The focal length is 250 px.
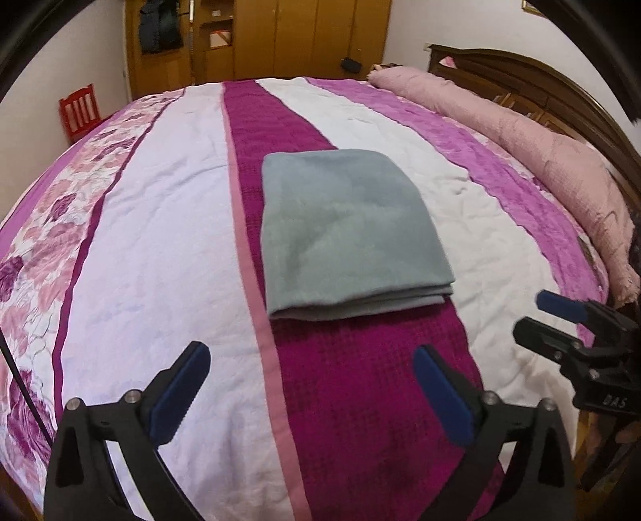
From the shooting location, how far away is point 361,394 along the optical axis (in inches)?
6.06

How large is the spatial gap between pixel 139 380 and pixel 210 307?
88mm

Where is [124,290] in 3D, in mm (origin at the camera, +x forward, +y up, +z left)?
(184, -17, 177)

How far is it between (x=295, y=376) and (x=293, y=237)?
108 millimetres

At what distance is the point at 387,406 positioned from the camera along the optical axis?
0.147m

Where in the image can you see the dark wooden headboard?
(533, 76)

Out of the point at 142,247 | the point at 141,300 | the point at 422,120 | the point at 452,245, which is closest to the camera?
the point at 141,300

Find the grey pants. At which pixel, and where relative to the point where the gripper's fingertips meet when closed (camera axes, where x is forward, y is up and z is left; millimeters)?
(344,232), offset (80, 70, -30)

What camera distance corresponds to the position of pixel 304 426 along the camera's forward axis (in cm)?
13.9

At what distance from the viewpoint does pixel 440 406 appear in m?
0.074

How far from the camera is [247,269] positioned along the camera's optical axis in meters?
0.211

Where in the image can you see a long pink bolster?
(561, 160)

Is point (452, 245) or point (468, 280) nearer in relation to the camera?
point (468, 280)

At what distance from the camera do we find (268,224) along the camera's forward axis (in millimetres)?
206

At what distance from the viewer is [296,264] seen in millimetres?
188

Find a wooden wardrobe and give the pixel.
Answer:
(289, 36)

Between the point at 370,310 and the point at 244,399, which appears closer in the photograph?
the point at 244,399

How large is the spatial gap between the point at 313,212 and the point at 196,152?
0.896 ft

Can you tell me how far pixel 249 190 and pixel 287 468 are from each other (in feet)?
0.931

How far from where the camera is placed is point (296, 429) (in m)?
0.137

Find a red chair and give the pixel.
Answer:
(78, 110)

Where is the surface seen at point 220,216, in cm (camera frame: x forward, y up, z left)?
(25.0, 6.2, 9.8)

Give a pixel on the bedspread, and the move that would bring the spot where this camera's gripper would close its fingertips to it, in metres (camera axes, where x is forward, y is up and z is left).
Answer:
[132, 249], offset (0.083, 0.060, 0.192)
